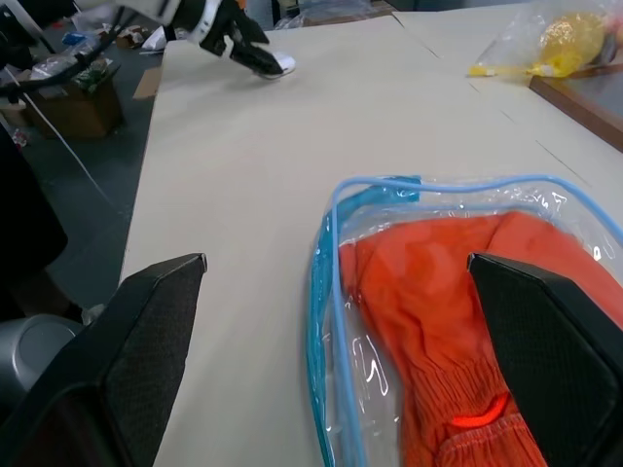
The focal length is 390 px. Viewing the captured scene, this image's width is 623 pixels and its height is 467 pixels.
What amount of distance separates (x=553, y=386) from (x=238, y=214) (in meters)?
0.277

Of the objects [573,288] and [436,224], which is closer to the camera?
[573,288]

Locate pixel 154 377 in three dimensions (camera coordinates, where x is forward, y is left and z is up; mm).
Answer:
(68, 27, -26)

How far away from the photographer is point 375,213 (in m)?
0.292

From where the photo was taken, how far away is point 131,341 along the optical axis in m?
0.061

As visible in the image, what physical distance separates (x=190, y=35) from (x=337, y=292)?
0.357m

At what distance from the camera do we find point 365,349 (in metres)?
0.224

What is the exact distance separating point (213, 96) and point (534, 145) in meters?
0.379

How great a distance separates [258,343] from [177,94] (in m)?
0.396

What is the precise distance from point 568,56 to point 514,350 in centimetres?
52.0

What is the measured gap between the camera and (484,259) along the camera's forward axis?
0.095 m

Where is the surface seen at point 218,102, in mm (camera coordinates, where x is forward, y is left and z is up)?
(483, 111, 164)

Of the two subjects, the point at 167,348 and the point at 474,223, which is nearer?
the point at 167,348

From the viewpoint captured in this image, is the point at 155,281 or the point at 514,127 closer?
the point at 155,281

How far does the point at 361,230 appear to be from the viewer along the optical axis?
28.1 cm

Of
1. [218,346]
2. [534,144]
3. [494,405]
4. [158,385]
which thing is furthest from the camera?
[534,144]

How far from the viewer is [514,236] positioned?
0.246 metres

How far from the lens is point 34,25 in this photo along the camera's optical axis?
370mm

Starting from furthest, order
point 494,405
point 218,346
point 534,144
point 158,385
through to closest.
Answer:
point 534,144 > point 218,346 > point 494,405 > point 158,385

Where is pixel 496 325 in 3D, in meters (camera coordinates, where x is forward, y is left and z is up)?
(0.089, -0.044, -0.022)

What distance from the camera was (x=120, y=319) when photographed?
0.208 ft

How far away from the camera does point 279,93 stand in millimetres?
493

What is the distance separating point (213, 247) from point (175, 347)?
0.728ft
